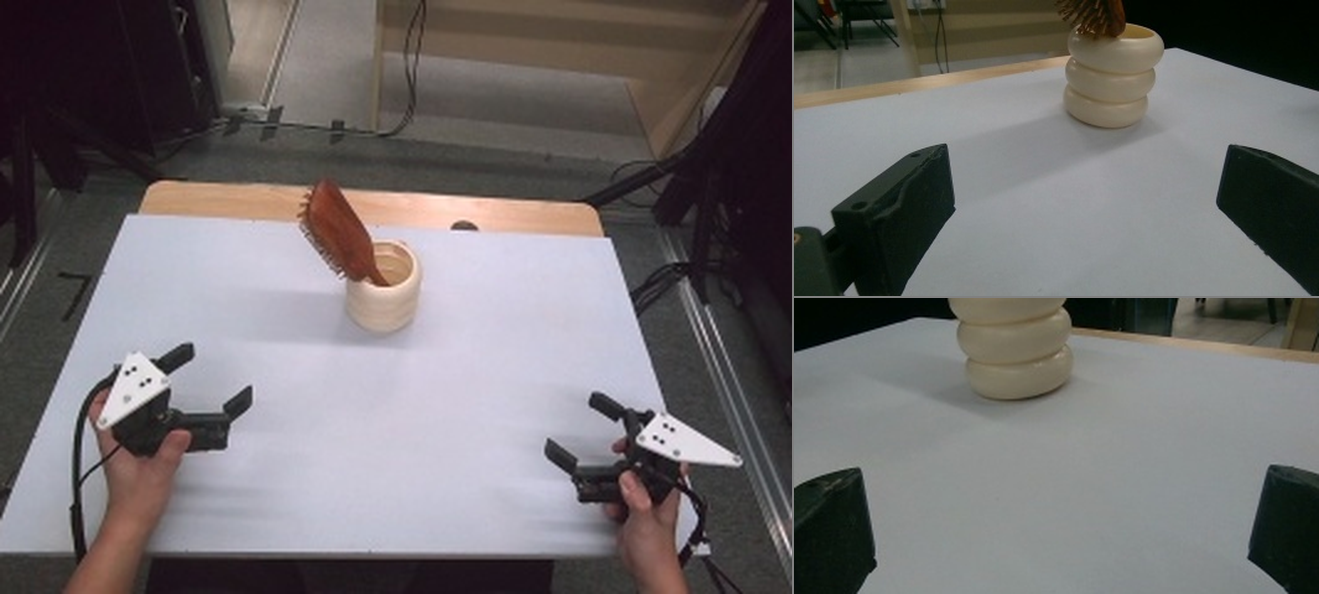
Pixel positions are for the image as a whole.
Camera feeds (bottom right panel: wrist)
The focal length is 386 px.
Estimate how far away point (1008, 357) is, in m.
0.318
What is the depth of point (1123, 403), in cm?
32.0
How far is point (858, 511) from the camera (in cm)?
8.3
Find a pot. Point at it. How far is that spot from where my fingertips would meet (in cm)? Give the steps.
Where the fingertips would meet: pixel (1064, 509), depth ≈ 11.2 cm
Pot: pixel (1016, 334), depth ≈ 30.8 cm
Ahead = object depth - fingertip depth = 30.8 - 11.2 = 19.6 cm
Right of the fingertips ≈ -2.3 cm
Down from the fingertips ≈ -12.9 cm
Total distance = √(ahead² + right² + down²) = √(19.6² + (-2.3)² + (-12.9)²) = 23.6 cm
